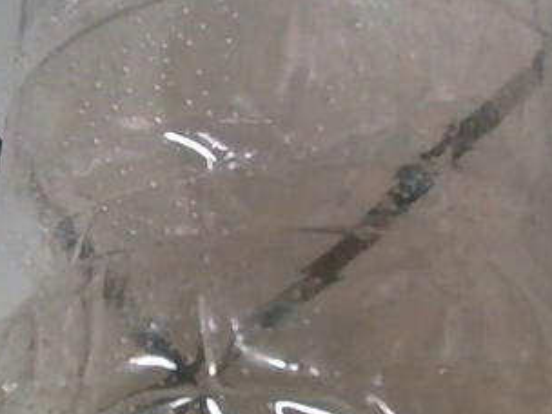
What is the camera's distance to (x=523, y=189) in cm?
10.9

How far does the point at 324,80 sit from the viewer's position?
103 mm

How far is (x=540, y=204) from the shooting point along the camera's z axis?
4.30 inches

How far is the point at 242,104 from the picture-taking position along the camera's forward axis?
0.102m
